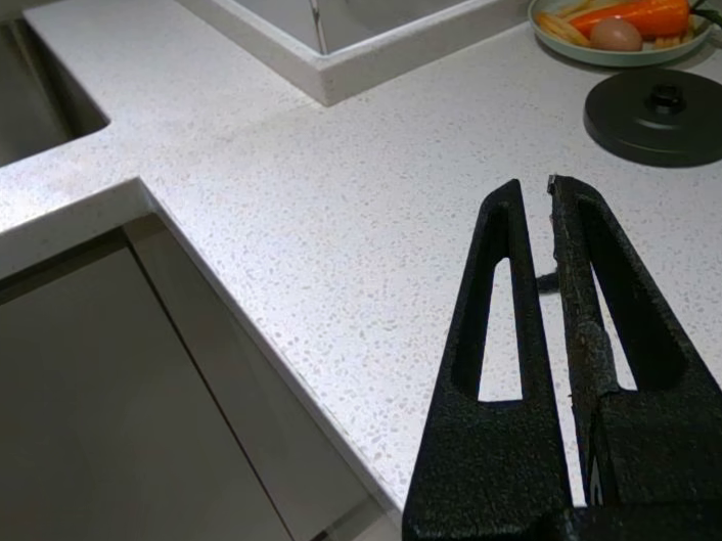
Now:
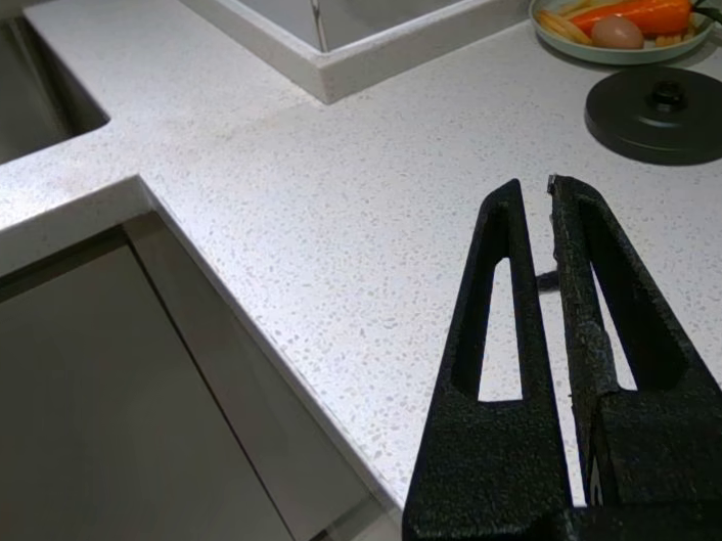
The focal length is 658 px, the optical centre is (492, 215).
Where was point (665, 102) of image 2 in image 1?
[663, 104]
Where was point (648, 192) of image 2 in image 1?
[647, 194]
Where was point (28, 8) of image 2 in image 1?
[28, 10]
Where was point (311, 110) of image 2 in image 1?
[310, 113]
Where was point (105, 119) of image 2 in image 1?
[105, 121]
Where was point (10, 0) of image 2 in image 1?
[11, 2]
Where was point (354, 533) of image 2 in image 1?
[353, 534]
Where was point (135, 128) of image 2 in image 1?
[135, 130]
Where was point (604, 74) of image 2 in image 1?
[603, 76]
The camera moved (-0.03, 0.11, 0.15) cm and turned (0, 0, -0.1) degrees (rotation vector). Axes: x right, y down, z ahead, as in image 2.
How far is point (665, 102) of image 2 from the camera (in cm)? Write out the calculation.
Match in image 1: (663, 104)
Lens distortion: small
Corrected for the turn = (663, 104) rotated by (0, 0, 0.1) degrees = (663, 104)
Shift in x = 663 - 665 = -2 px, too small to triangulate
Depth: about 54.9 cm
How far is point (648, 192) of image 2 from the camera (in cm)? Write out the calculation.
Match in image 1: (647, 194)
Lens distortion: small
Corrected for the turn = (647, 194) rotated by (0, 0, 0.1) degrees = (647, 194)
Shift in y = 194 - 192 = 2 px, too small to triangulate
Depth: about 49.5 cm
